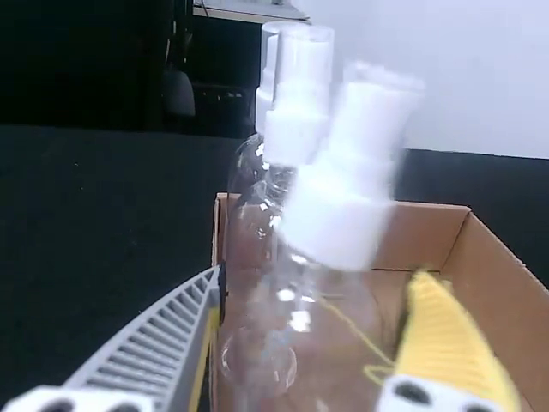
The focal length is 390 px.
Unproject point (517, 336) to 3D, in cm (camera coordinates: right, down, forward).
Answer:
(12.9, 7.0, 19.9)

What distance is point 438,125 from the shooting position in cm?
102.6

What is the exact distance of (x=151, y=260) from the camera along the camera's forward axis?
0.242m

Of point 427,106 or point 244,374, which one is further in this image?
point 427,106

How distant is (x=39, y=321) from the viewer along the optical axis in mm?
195

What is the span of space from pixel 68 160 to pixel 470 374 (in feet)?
1.052

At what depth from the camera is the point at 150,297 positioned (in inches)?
8.59

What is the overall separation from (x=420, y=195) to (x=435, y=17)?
86.8cm

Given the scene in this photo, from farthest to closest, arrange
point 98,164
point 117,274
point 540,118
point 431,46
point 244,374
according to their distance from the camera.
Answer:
point 431,46 → point 540,118 → point 98,164 → point 117,274 → point 244,374

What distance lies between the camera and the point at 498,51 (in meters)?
0.846

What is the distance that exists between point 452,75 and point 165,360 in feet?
3.527

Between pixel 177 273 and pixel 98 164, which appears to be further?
pixel 98 164

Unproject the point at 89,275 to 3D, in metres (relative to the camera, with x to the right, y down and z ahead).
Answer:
(-0.100, 0.043, 0.224)

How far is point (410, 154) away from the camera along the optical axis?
451 mm

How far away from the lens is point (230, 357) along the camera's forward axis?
7.61 inches

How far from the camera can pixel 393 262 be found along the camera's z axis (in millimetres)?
258

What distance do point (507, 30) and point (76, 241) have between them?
93.9cm

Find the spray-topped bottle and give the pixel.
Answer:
[284,335]
